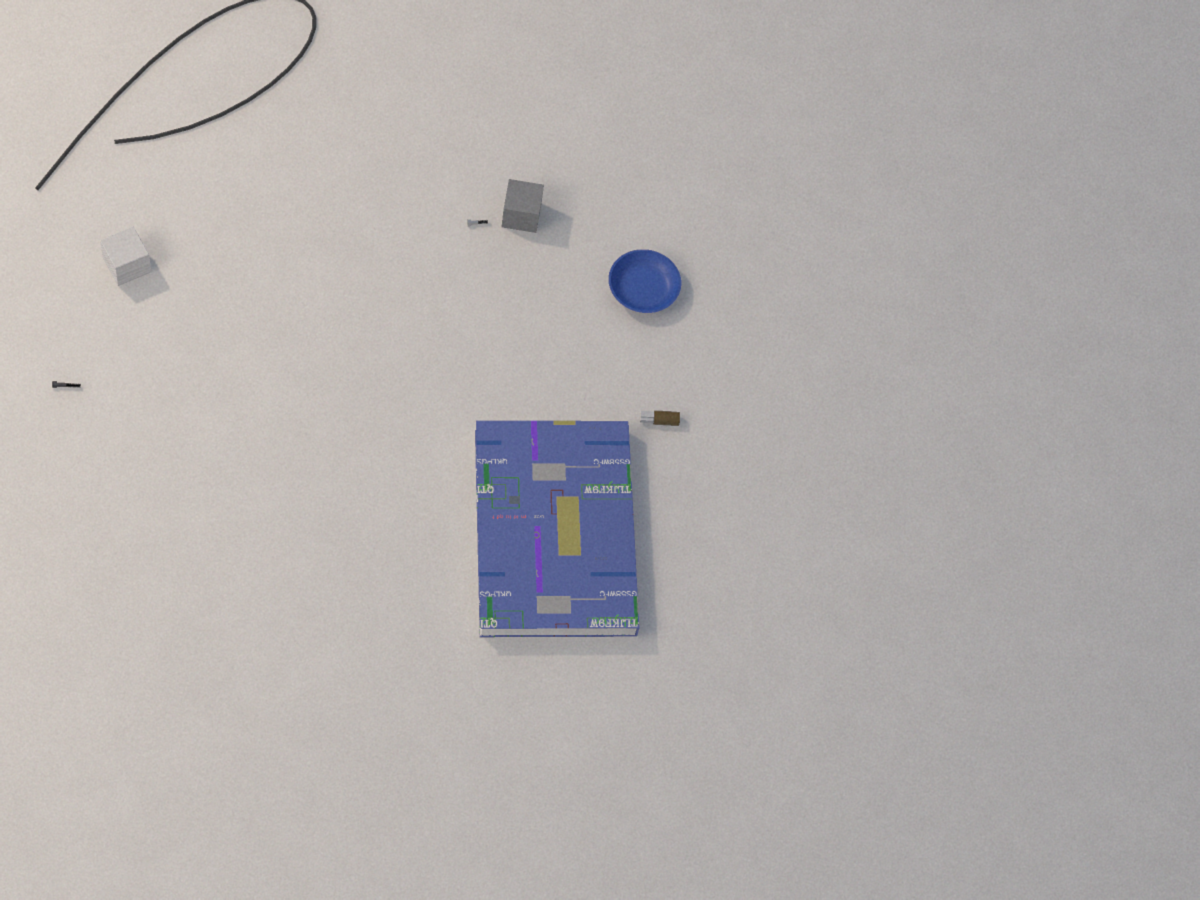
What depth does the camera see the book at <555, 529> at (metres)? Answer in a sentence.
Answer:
The book at <555, 529> is at a depth of 2.82 metres.
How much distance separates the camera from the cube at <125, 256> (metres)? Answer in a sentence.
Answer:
From where the picture was taken, the cube at <125, 256> is about 2.90 metres away.
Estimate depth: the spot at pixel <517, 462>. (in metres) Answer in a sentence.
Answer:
The camera is separated from the spot at pixel <517, 462> by 2.85 metres.
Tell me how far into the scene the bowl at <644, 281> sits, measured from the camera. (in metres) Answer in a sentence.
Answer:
In this image, the depth of the bowl at <644, 281> is roughly 2.99 metres.
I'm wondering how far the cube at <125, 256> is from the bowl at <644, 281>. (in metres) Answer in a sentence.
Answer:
A straight line from the bowl at <644, 281> to the cube at <125, 256> would be 0.59 metres long.
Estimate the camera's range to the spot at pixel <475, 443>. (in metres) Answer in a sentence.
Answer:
In camera coordinates, the spot at pixel <475, 443> has a depth of 2.88 metres.
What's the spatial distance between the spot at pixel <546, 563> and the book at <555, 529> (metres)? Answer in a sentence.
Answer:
The actual distance between the spot at pixel <546, 563> and the book at <555, 529> is close to 0.04 metres.
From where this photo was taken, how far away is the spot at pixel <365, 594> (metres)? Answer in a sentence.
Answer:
Along the camera's viewing axis, the spot at pixel <365, 594> is 2.79 metres out.
